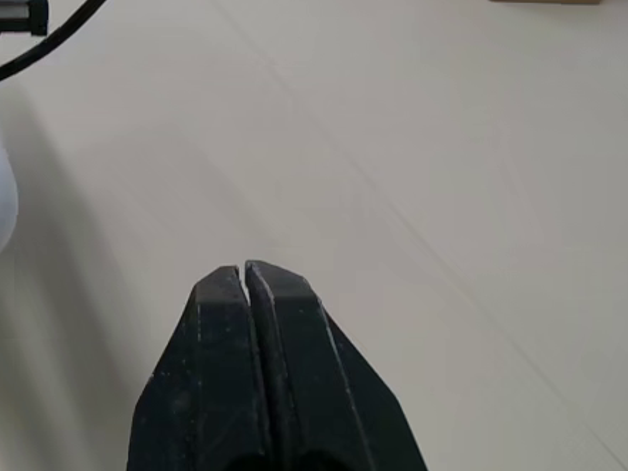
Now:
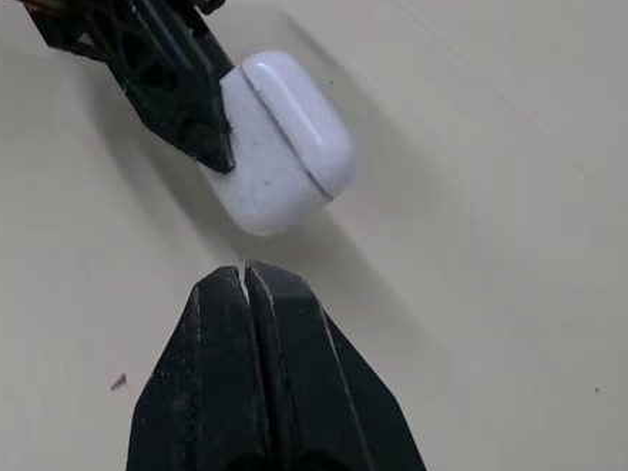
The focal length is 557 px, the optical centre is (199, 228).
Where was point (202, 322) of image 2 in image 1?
on the gripper
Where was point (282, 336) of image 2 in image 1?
on the gripper
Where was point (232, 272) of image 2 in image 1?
on the gripper
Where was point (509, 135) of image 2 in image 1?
[479, 346]
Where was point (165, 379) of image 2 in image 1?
on the gripper
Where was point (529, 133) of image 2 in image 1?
[499, 343]
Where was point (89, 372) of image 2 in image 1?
out of view
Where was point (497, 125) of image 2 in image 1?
[467, 333]
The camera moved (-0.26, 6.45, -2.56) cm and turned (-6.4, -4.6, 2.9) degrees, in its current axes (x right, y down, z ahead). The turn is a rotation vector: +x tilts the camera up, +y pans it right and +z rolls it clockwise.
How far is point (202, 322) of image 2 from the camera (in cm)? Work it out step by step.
Match in image 1: it moves with the camera, so can't triangulate
Depth by eye ≈ 7.5 cm
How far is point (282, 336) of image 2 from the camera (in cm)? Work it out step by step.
Match in image 1: it moves with the camera, so can't triangulate
Depth by eye ≈ 7.0 cm
